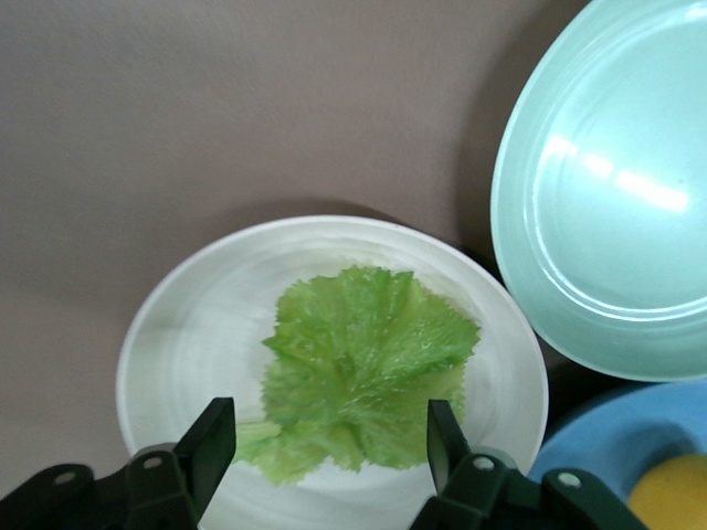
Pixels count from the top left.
Q: Need depth of the point at (295, 387) from the camera. In millimeters, please. Digits only.
A: 218
Q: Depth reading at the point at (414, 160) (millimeters)? Digits only.
A: 208
Q: i need the depth for the point at (246, 304)
In millimeters, please. Digits only.
A: 220
Q: Give me the depth of the point at (504, 179). In millimeters, please. Digits only.
A: 185
Q: Depth of the point at (63, 297) from the viewer (millimeters)? Digits only.
A: 235
Q: distance camera the point at (127, 56)
In millimeters, please. Digits only.
A: 194
Q: Find the depth of the point at (280, 76). In millimeters, please. Digits only.
A: 196
Q: Checking: how far is the point at (246, 304) from the point at (63, 297) (millimeters)? Digits only.
A: 107
